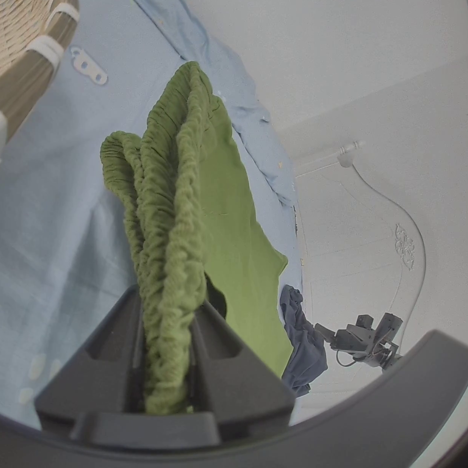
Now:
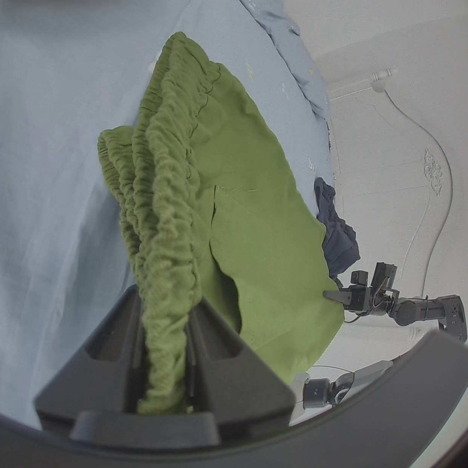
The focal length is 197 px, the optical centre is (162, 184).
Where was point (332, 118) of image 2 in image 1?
[297, 196]
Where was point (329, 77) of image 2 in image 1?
[293, 152]
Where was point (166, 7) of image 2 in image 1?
[68, 191]
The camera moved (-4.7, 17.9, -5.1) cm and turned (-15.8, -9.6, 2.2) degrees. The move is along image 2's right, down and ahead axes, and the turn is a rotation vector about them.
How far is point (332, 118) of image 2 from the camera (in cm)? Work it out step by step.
Same point in image 1: (297, 196)
Lens distortion: too large to triangulate
Depth ≈ 96.1 cm
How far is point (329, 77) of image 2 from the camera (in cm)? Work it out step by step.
Same point in image 1: (293, 152)
Lens distortion: too large to triangulate
Depth ≈ 109.8 cm
